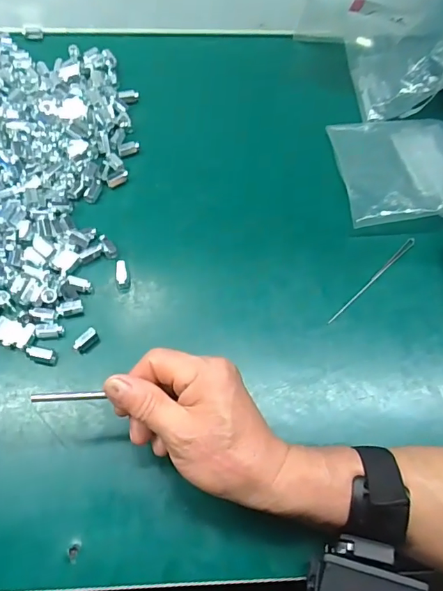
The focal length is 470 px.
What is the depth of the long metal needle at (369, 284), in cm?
43.1
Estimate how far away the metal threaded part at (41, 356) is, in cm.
38.8
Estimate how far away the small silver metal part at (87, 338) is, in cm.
39.5
